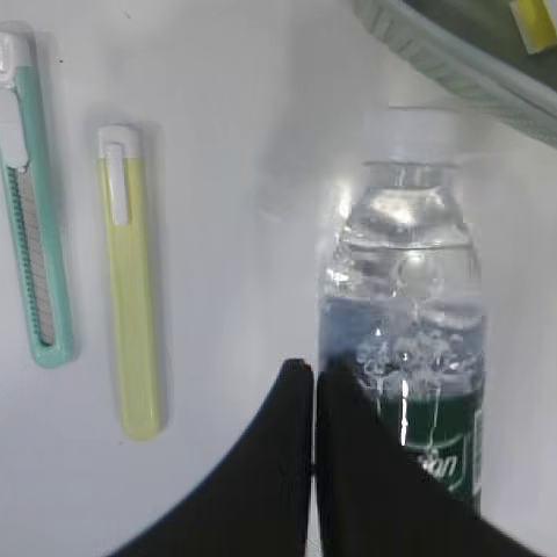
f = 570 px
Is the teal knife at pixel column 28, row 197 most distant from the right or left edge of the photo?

Right.

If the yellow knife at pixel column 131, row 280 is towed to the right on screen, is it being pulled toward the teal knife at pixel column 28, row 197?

No.

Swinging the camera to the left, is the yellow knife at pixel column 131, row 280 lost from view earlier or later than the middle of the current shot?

Later.

